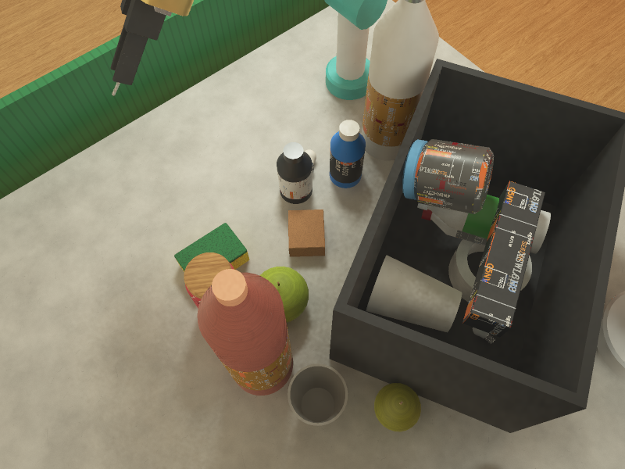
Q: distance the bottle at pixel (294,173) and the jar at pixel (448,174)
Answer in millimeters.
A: My estimate is 255 mm.
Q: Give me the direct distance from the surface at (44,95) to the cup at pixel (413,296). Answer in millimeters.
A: ~652 mm
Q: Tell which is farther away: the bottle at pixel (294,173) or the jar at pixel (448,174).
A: The bottle is deeper.
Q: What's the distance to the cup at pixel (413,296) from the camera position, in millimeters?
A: Estimated at 700 mm.
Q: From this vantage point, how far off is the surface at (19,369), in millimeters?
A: Roughly 740 mm from the viewpoint.
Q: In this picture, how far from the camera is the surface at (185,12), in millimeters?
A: Its depth is about 499 mm.
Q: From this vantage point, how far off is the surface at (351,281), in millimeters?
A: Approximately 560 mm.
